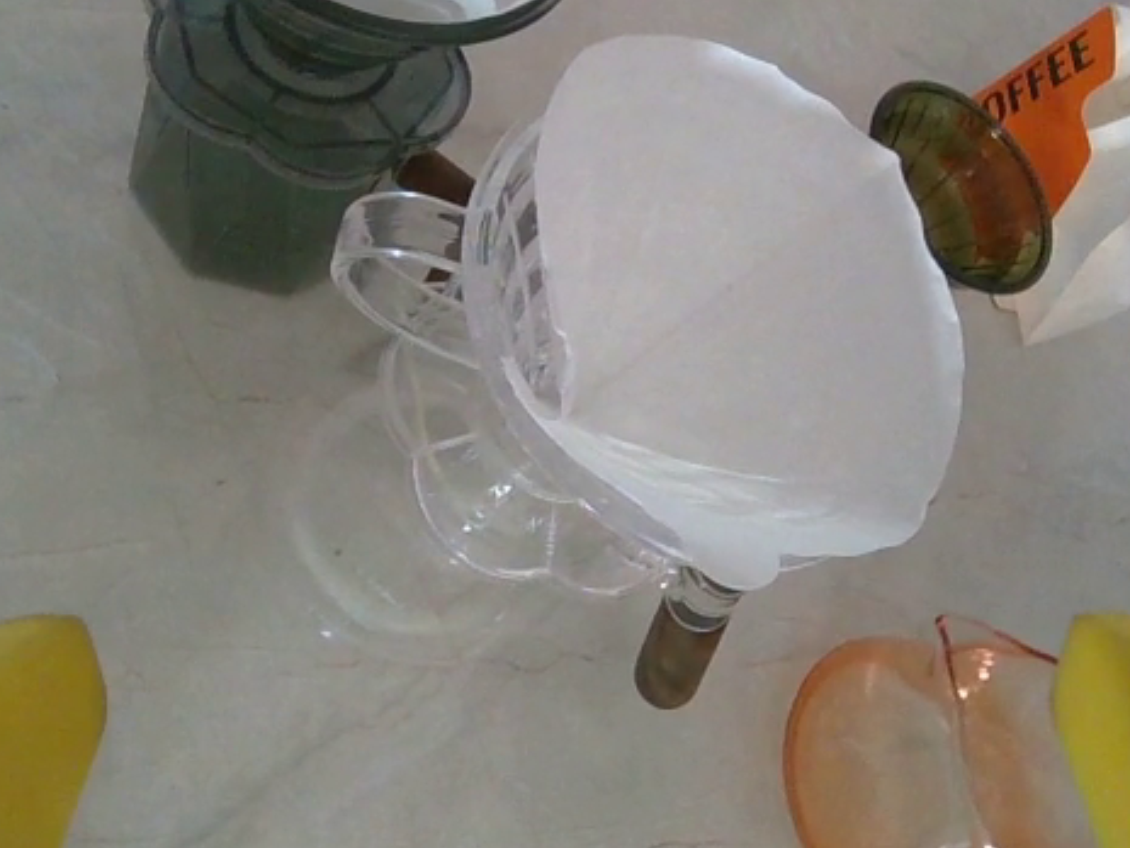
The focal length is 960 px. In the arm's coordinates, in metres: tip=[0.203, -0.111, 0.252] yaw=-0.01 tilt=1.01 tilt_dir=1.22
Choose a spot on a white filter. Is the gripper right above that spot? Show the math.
White filter: pixel (754, 309)
Spot straight below the gripper: (204, 748)
Error right in the picture ≈ 0.070 m
Error up in the picture ≈ 0.078 m
Picture right, in the arm's axes = (cos(yaw), sin(yaw)) = (cos(-0.01), sin(-0.01)) = (1.000, -0.010)
Picture up, in the arm's axes = (-sin(yaw), cos(yaw)) = (0.010, 1.000)
Move = error right · picture right + error up · picture up = 0.070 · (1.000, -0.010) + 0.078 · (0.010, 1.000) = (0.071, 0.077) m
Goal = tip + move = (0.203, -0.111) + (0.071, 0.077) = (0.274, -0.034) m
Distance to move = √(0.071² + 0.077²) = 0.105 m
Lined up (within 0.02 m)? 0.105 ≥ 0.02, so no
